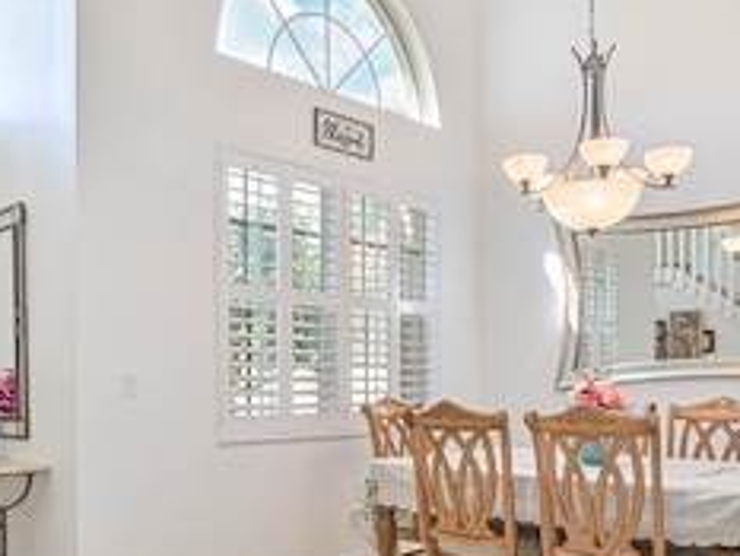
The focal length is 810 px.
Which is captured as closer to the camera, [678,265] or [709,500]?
[709,500]

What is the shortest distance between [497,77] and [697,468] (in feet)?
11.1

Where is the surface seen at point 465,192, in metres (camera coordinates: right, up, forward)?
(0.64, 0.53, 5.78)

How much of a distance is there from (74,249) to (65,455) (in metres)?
0.93

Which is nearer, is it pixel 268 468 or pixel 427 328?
pixel 268 468

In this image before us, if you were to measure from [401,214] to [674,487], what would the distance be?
287cm

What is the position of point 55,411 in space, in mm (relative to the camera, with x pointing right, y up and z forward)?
(-1470, -639, 3661)

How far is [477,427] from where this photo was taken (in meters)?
3.13

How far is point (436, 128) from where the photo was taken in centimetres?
565

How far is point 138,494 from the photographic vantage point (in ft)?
12.1

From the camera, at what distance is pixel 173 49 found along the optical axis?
419 cm

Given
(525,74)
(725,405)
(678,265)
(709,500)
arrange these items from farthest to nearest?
(525,74) → (678,265) → (725,405) → (709,500)

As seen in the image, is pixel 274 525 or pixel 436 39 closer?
pixel 274 525

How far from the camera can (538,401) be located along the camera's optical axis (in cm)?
536

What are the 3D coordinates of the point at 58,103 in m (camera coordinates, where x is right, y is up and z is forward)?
(-1.44, 0.76, 3.84)

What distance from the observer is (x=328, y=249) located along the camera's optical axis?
190 inches

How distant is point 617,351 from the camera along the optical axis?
499 cm

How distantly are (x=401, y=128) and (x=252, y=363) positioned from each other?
6.37 feet

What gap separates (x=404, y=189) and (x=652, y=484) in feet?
9.96

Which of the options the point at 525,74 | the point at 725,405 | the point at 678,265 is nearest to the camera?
the point at 725,405

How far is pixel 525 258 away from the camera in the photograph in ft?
18.2

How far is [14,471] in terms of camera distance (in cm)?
348

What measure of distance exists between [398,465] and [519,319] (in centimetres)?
214
